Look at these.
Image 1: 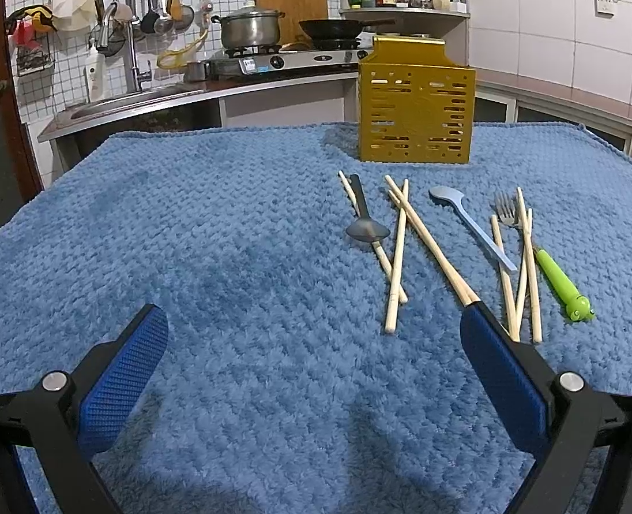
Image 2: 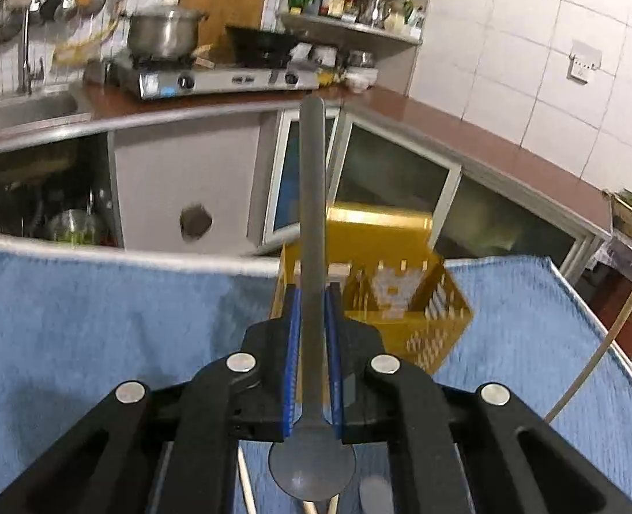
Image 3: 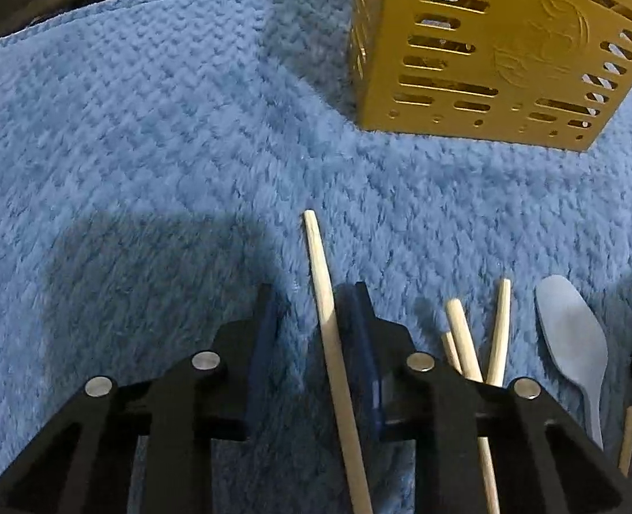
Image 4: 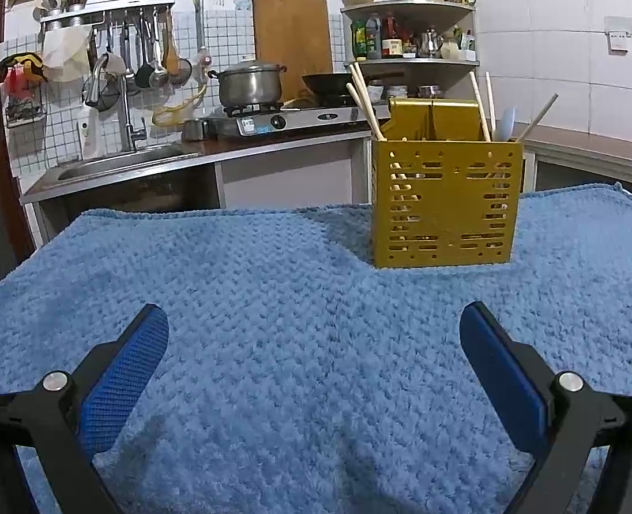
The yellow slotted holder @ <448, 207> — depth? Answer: around 327 millimetres
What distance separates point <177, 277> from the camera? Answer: around 357 millimetres
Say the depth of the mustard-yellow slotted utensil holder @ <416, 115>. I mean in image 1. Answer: around 411 millimetres
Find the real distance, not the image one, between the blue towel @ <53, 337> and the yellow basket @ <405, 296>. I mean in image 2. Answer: around 364 millimetres
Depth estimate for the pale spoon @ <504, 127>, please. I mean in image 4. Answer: around 326 millimetres
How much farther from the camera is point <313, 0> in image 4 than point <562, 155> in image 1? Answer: 1016 millimetres
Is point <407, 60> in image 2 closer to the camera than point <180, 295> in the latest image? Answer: no
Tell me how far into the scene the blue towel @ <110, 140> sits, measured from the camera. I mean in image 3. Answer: around 155 millimetres
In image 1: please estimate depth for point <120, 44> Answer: around 1151 millimetres
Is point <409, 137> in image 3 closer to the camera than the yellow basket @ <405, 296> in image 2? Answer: yes
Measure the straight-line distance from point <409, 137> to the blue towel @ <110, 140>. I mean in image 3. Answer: around 153 millimetres
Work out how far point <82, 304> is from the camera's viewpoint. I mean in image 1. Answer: around 232 millimetres
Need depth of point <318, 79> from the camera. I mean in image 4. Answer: around 1362 millimetres
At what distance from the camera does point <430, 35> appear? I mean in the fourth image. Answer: around 1497 millimetres
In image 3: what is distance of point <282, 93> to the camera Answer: around 170 millimetres
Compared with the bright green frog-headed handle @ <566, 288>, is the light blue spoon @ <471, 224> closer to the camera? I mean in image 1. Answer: no
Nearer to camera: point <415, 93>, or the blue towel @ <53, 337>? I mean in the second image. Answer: the blue towel @ <53, 337>
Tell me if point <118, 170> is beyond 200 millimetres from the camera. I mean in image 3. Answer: no
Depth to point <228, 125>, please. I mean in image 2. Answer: around 1087 millimetres
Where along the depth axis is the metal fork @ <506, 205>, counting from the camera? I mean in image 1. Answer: around 338 millimetres
